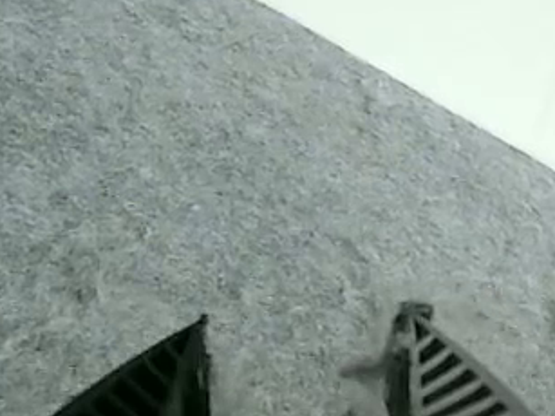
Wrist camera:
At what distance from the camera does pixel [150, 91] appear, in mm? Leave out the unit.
327
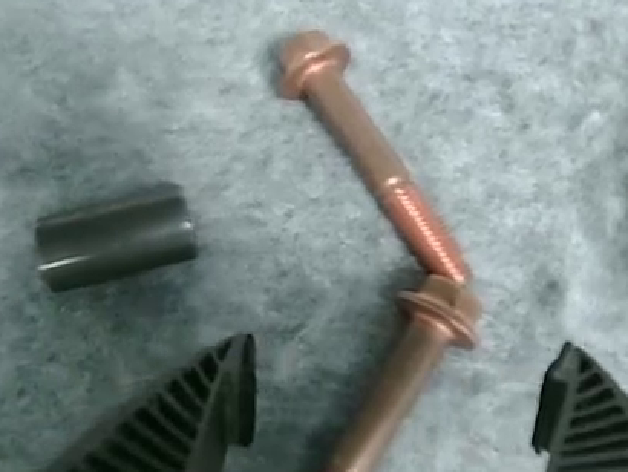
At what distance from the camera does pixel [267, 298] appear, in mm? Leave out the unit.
159
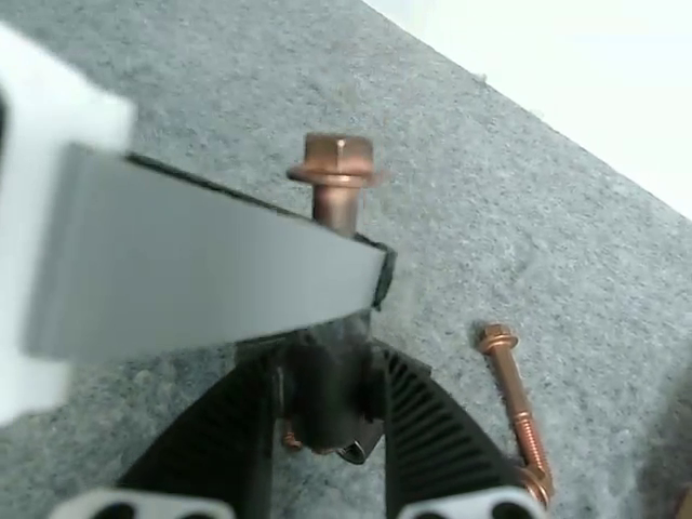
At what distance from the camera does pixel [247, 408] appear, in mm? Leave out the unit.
99
